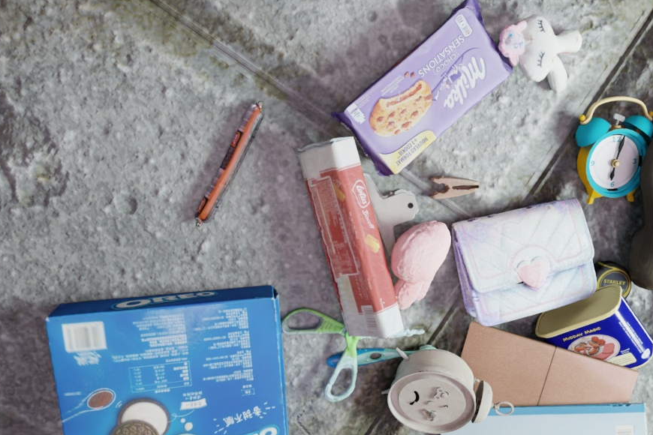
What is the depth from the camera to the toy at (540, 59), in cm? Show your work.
Edge pixels: (498, 47), (567, 74)
Actual span parallel to the image plane: about 8.4 cm
Span in pixels = sqrt((567 - 498)^2 + (74 - 47)^2) = 74 px
Focal length: about 690 px
Depth = focal length * actual span / span in pixels = 690 * 8.4 / 74 = 78.3 cm
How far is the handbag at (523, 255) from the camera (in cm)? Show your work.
Edge pixels: (458, 277), (593, 247)
Actual span parallel to the image plane: about 16.7 cm
Span in pixels = sqrt((593 - 458)^2 + (277 - 247)^2) = 138 px
Depth = focal length * actual span / span in pixels = 690 * 16.7 / 138 = 83.5 cm
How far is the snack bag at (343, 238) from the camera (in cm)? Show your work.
Edge pixels: (327, 141), (380, 338)
Actual span parallel to the image plane: about 22.7 cm
Span in pixels = sqrt((380 - 327)^2 + (338 - 141)^2) = 204 px
Depth = focal length * actual span / span in pixels = 690 * 22.7 / 204 = 76.8 cm
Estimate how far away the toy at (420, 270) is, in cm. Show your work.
Edge pixels: (445, 224), (399, 307)
Actual span parallel to the image plane: about 11.0 cm
Span in pixels = sqrt((445 - 399)^2 + (307 - 224)^2) = 95 px
Depth = focal length * actual span / span in pixels = 690 * 11.0 / 95 = 79.9 cm
